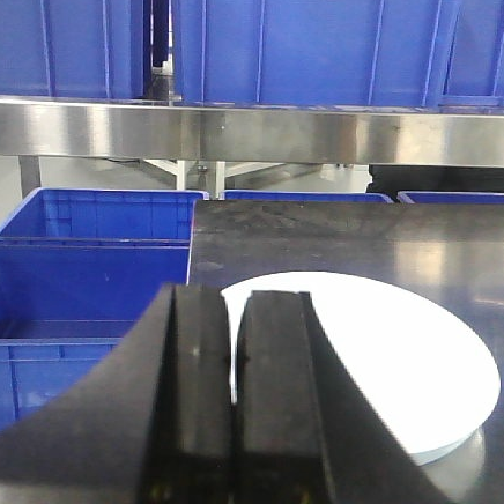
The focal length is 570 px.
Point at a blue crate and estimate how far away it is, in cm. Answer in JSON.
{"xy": [282, 30], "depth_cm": 64.1}
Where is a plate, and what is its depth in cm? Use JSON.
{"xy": [425, 371], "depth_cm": 35.9}
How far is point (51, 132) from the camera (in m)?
0.630
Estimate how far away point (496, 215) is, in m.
0.594
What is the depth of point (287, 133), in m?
0.637
